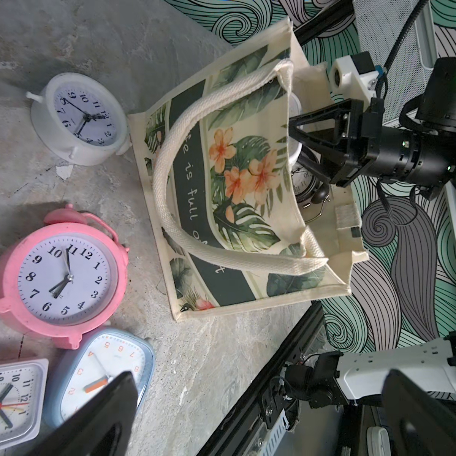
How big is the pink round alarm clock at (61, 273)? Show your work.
Real span ≈ 13.4 cm
Edges: (34, 335), (89, 213)
Span in the image = √((89 − 34)² + (335 − 213)²) = 134 px
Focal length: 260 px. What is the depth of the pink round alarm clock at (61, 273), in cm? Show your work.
Distance = focal length × real span / span in the image = 260 × 13.4 / 134 = 26.0 cm
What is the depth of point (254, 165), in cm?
22.9
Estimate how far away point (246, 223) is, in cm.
24.5
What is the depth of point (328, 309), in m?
0.83
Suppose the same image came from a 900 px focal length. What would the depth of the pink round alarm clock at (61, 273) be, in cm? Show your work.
Distance = focal length × real span / span in the image = 900 × 13.4 / 134 = 90.0 cm
